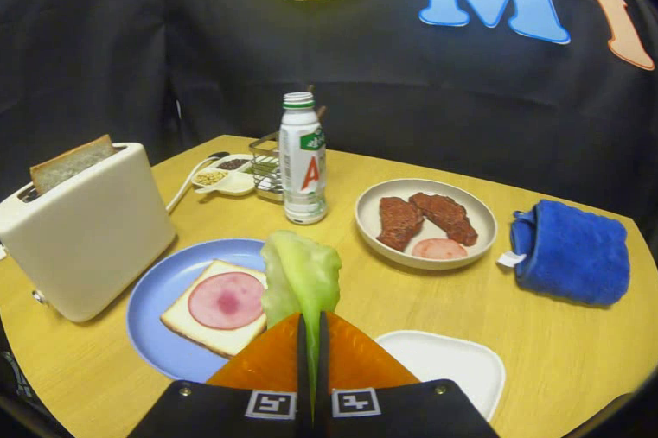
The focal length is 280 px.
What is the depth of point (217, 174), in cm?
54.8
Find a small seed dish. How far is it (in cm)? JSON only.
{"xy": [223, 179], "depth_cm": 51.4}
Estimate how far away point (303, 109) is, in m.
0.333
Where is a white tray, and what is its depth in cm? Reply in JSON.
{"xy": [450, 363], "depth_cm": 18.4}
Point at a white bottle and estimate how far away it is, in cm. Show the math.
Position in the image: (303, 160)
Opposite edges: (279, 160), (324, 156)
Apparent size = √((324 − 279)² + (160 − 156)²) = 45 px
Actual size ≈ 5.9 cm
Distance from the camera = focal length × actual size / apparent size = 280 × 5.9 / 45 = 36.7 cm
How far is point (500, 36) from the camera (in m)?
0.396
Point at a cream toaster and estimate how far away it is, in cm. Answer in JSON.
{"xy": [86, 237], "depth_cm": 21.5}
